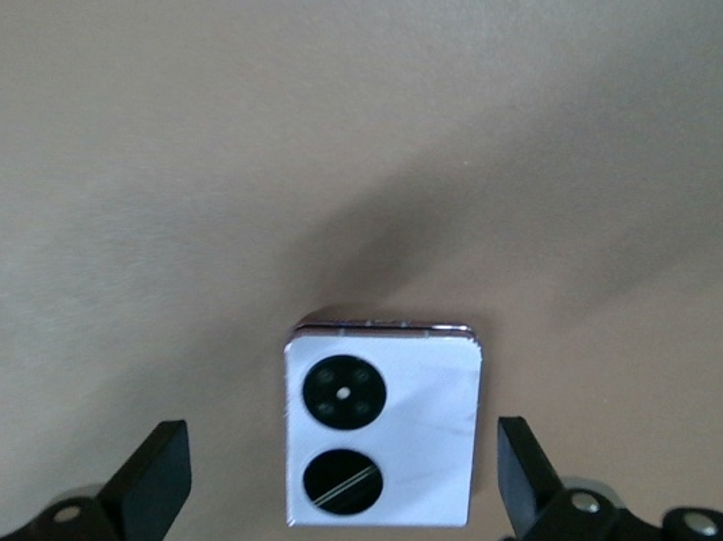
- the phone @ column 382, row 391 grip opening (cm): 7
